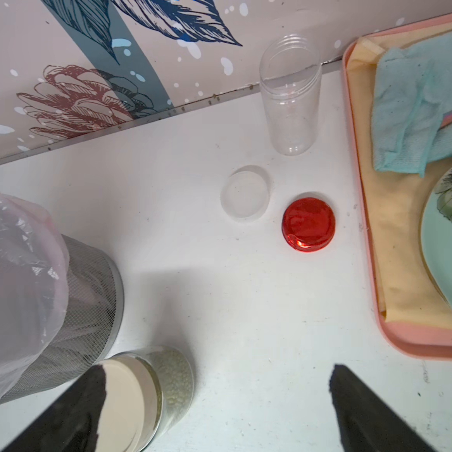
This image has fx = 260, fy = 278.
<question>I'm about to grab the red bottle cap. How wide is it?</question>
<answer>6.2 cm</answer>
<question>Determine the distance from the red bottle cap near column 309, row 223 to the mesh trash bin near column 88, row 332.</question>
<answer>30.0 cm</answer>
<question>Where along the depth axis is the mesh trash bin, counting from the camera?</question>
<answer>32.2 cm</answer>
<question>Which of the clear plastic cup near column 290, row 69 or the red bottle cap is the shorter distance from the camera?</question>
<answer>The clear plastic cup</answer>
